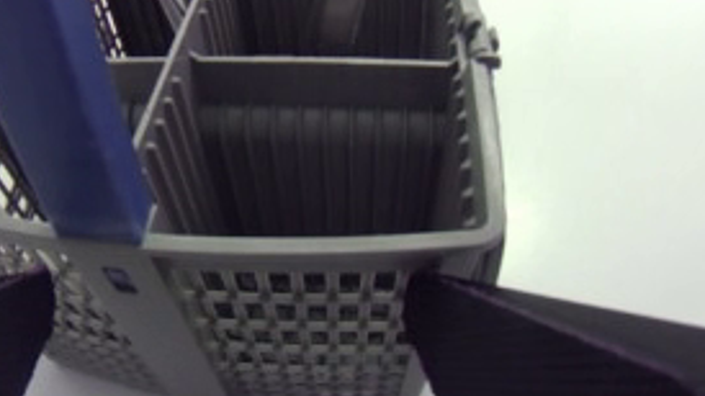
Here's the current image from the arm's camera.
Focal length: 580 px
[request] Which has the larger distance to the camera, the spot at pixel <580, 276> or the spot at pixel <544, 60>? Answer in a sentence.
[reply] From the camera's viewpoint, the farther of the spot at pixel <580, 276> and the spot at pixel <544, 60> is the spot at pixel <544, 60>.
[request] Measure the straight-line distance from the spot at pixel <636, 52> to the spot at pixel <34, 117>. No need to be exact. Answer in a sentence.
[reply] The real-world distance between the spot at pixel <636, 52> and the spot at pixel <34, 117> is approximately 34 centimetres.
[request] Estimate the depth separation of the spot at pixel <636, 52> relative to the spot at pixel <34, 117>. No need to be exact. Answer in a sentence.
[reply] The depth gap between the spot at pixel <34, 117> and the farther spot at pixel <636, 52> is 24 centimetres.
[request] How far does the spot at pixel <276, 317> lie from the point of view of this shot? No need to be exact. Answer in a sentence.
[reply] Relative to the camera, the spot at pixel <276, 317> sits at a depth of 13 centimetres.
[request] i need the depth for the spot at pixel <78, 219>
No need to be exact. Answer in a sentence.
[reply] The distance between the lens and the spot at pixel <78, 219> is 10 centimetres.
